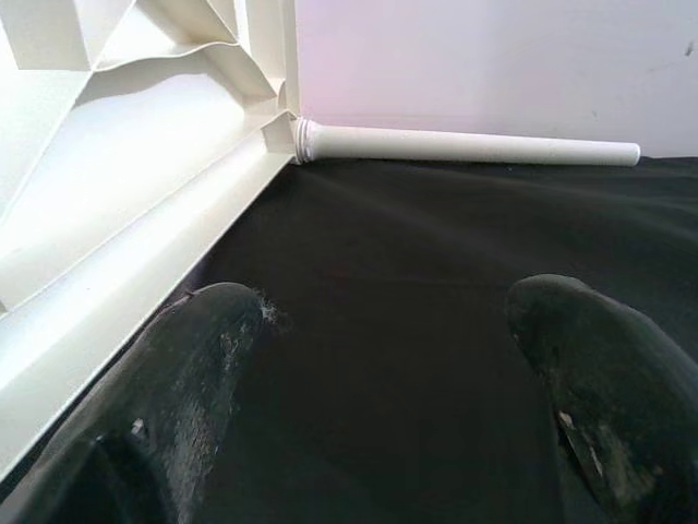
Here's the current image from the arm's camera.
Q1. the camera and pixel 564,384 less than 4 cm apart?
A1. nope

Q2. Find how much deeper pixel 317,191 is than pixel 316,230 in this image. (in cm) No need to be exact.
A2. 8

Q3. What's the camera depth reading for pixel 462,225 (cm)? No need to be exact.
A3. 41

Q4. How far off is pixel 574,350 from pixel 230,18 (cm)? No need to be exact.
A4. 36

